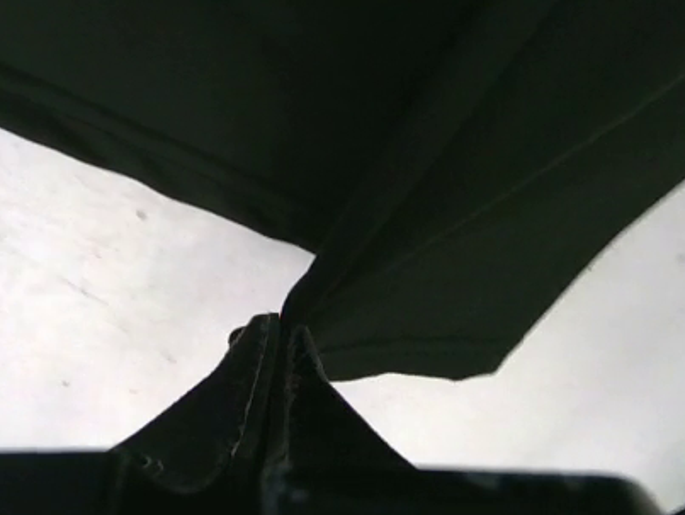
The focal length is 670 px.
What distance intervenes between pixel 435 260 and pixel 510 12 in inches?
2.92

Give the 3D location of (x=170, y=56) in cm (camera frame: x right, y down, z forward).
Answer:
(-4.4, -5.1, 16.8)

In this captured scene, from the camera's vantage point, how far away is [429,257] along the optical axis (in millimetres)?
197

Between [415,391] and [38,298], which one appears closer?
[38,298]

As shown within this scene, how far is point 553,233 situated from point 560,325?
49 mm

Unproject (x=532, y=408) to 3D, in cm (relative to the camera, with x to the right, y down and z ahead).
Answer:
(7.4, 5.9, 26.6)

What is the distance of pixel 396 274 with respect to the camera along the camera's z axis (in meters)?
0.200

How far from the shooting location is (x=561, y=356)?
9.55 inches

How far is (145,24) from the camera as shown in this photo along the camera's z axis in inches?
6.37

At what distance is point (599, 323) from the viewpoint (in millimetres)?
229

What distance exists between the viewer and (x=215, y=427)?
85 millimetres

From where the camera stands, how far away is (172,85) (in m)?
0.174

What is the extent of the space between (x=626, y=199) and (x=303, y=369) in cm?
11.8

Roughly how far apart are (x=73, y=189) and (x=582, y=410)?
0.667 ft

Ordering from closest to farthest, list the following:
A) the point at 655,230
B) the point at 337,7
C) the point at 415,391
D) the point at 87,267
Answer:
the point at 337,7 → the point at 655,230 → the point at 87,267 → the point at 415,391

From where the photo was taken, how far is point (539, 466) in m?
0.297

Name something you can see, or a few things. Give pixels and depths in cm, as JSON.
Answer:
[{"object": "cloth", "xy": [442, 99], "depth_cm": 16.6}]

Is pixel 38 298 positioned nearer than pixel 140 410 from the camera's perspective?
Yes
